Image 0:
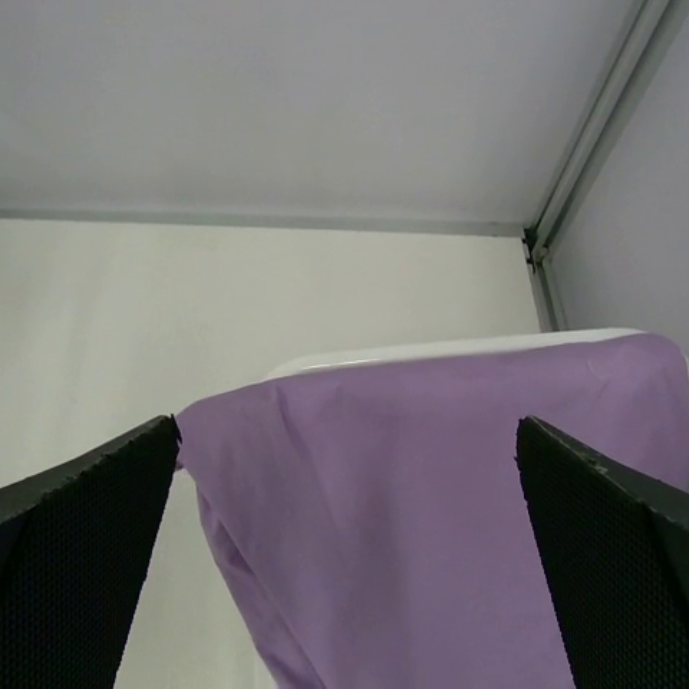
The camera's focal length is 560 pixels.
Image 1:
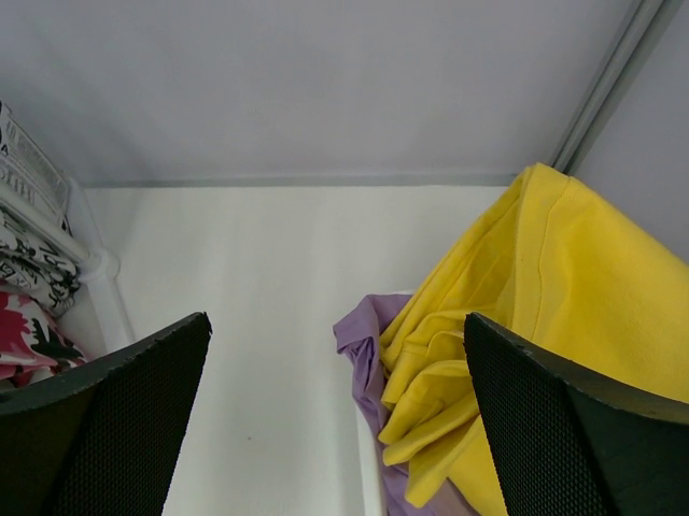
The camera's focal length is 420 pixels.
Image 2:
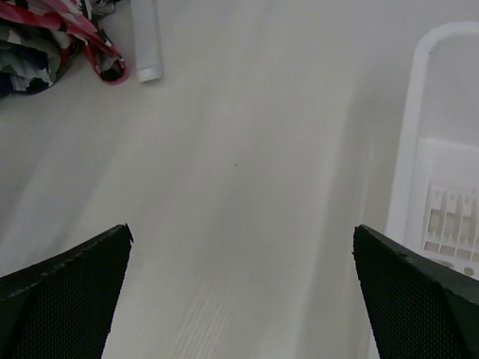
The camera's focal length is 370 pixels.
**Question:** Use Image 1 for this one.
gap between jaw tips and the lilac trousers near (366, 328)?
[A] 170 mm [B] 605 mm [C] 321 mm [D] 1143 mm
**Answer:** [A] 170 mm

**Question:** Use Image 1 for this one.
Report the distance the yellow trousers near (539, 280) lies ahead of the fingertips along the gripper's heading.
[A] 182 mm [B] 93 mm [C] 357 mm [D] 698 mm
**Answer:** [B] 93 mm

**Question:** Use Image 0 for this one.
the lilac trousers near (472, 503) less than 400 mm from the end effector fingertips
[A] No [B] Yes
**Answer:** [B] Yes

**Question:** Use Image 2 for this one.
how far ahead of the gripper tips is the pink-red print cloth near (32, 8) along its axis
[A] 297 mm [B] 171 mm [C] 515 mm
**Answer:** [A] 297 mm

